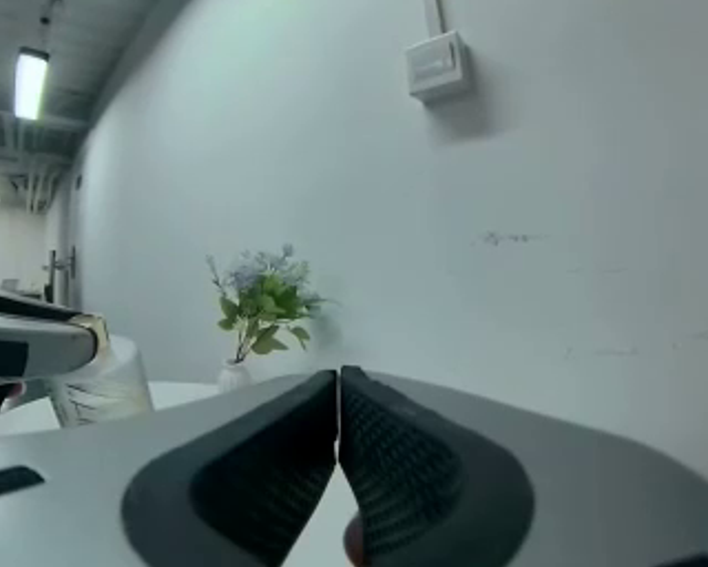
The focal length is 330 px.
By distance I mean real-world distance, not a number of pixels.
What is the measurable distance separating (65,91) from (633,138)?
3.941 m

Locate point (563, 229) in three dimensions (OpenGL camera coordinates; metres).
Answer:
(0.259, 0.057, -0.373)

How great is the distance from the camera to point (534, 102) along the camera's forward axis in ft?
1.202

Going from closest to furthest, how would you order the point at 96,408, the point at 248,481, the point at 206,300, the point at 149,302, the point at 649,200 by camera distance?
the point at 248,481 → the point at 96,408 → the point at 649,200 → the point at 206,300 → the point at 149,302

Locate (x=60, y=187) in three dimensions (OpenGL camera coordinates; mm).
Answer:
(-4049, 1106, -3549)

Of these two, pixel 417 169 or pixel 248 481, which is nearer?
pixel 248 481

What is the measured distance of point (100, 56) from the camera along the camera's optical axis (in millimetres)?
1786

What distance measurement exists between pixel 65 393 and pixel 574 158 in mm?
520

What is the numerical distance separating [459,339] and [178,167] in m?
1.043

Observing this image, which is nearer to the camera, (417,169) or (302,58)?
(417,169)

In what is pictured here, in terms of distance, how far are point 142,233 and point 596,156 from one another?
5.009 feet

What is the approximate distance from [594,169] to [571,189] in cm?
3.7

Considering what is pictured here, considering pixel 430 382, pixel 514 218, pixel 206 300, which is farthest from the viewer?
pixel 206 300

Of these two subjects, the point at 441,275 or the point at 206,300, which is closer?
the point at 441,275

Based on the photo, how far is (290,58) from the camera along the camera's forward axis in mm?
635

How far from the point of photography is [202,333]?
3.106 feet

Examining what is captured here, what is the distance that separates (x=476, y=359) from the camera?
0.462 meters

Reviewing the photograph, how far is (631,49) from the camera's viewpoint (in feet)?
0.903

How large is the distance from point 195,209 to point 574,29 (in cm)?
101.1

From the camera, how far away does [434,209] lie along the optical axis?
0.478 meters

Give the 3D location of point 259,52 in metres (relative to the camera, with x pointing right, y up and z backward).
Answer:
(-0.247, 0.588, -0.705)

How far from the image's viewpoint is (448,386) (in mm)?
492

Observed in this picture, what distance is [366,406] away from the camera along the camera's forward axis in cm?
10.5
